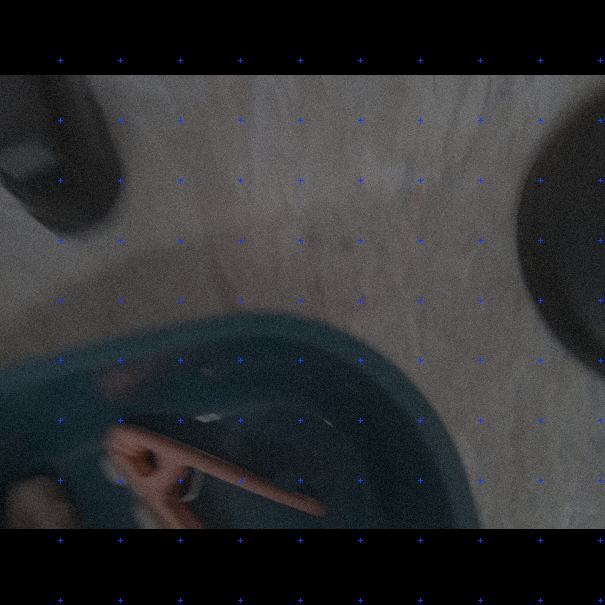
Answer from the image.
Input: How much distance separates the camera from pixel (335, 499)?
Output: About 5.8 inches.
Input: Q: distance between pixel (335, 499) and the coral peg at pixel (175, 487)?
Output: About 2.2 inches.
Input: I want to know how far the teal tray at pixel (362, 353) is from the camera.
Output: About 3.8 inches.
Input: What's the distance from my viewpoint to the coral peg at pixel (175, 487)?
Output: About 5.6 inches.
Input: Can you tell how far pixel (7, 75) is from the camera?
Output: About 6.0 inches.
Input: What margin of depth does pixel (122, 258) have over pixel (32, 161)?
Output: About 1.2 inches.
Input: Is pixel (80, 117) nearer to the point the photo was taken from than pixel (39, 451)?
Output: No.
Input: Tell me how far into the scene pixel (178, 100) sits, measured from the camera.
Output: About 7.7 inches.
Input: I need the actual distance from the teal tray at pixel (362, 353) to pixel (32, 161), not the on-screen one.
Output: About 5.0 inches.
